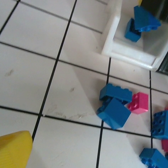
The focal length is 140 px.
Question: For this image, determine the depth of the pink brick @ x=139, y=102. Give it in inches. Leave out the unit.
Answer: 9.5

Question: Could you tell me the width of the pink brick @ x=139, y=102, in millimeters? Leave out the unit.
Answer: 31

